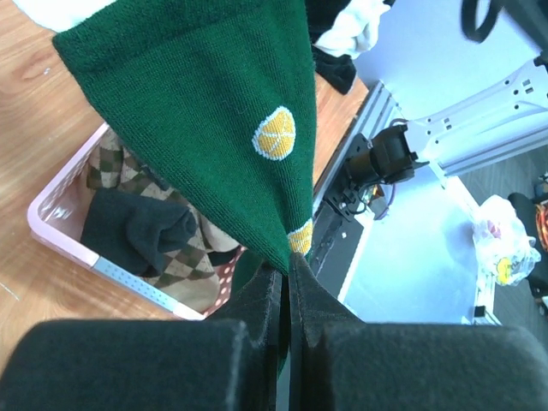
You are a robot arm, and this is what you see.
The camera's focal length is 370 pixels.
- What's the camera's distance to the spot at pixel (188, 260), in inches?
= 15.6
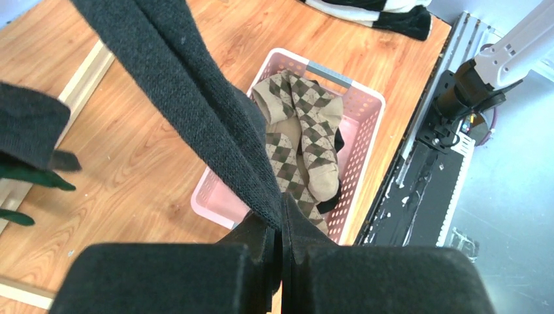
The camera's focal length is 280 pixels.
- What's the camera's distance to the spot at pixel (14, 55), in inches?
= 18.5
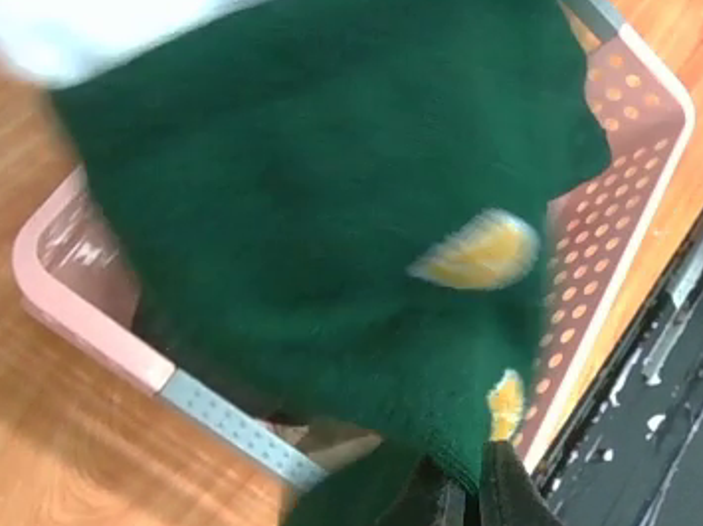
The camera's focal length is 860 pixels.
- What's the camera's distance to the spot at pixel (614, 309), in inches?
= 19.9
